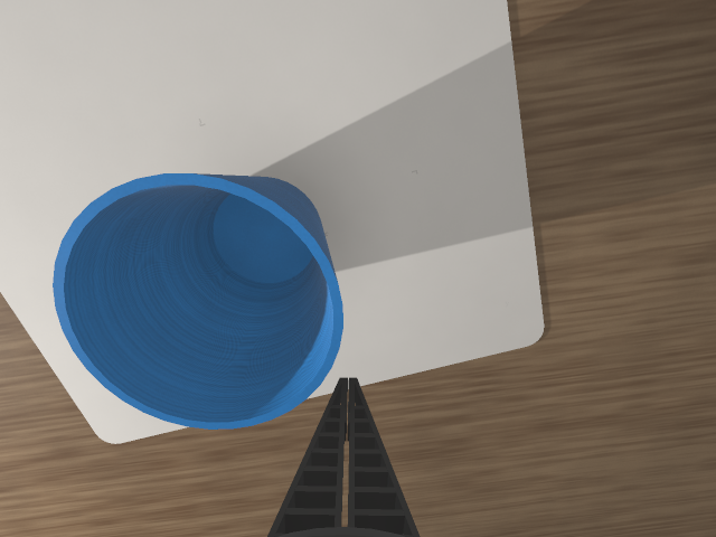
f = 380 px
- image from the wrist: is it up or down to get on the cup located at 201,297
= up
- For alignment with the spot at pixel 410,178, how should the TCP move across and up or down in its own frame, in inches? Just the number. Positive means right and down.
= (+1.2, -2.6)
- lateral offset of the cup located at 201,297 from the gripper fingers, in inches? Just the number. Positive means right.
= -2.7
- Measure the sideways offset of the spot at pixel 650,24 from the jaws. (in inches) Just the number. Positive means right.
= +5.4
